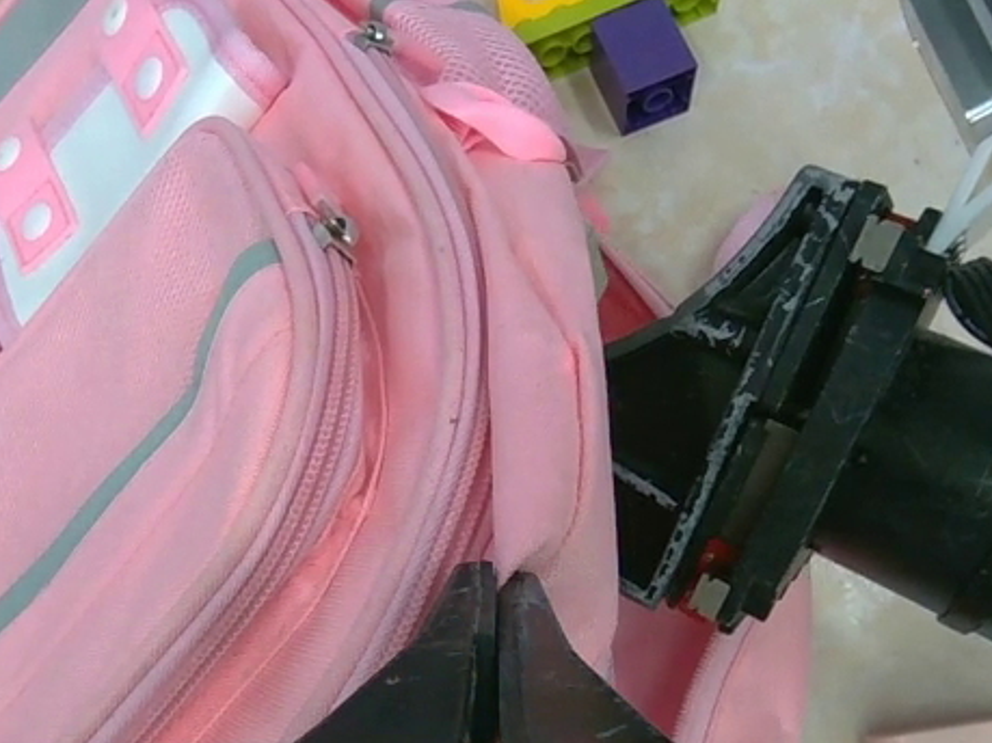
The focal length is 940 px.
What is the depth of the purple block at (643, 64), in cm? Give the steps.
Real size: about 4.7 cm
Edges: (621, 10), (665, 118)
Apparent size = sqrt((665 - 621)^2 + (118 - 10)^2) = 117 px
Distance = focal length * real size / apparent size = 940 * 4.7 / 117 = 37.8 cm
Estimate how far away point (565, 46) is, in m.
0.405
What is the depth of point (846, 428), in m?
0.184
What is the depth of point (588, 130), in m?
0.413
